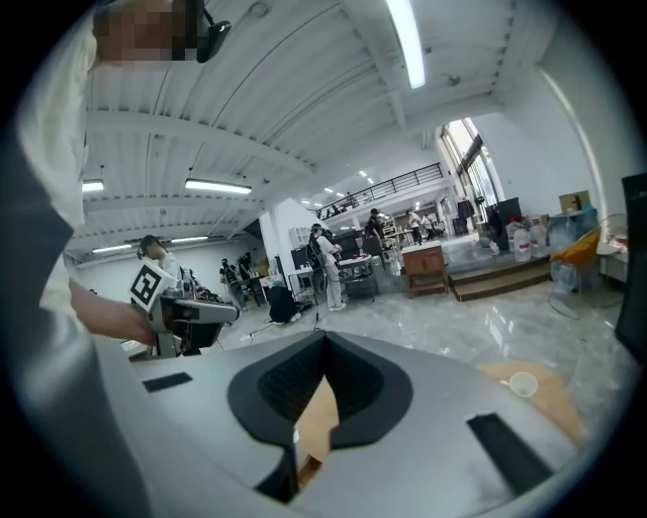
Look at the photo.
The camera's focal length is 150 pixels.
d(the spot at pixel [286, 183], the spot at pixel [290, 190]) (cm): 25
measured depth of the spot at pixel [225, 331] (cm): 280
camera-nearest of the spot at pixel [290, 190] and the spot at pixel [374, 298]: spot at pixel [374, 298]
the spot at pixel [278, 223] depth (from camera) (cm): 440
